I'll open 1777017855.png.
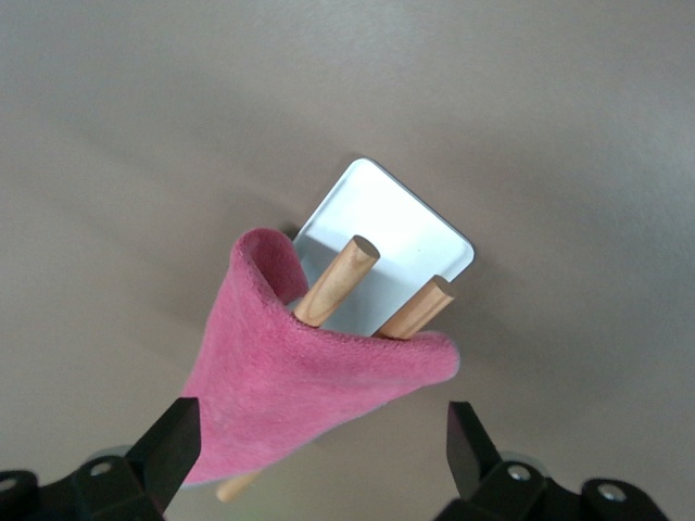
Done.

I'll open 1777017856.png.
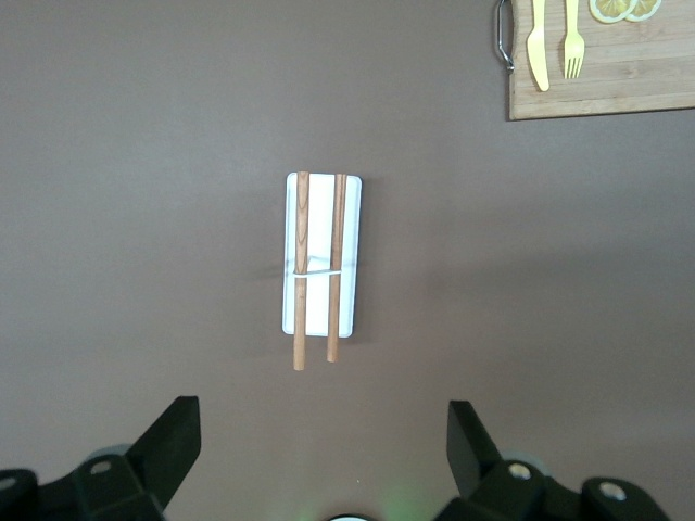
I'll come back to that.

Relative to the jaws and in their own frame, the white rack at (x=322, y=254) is 2.9 centimeters left, 4.1 centimeters up and 40.0 centimeters forward.
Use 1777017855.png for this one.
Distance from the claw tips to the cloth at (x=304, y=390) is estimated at 5.3 centimeters.
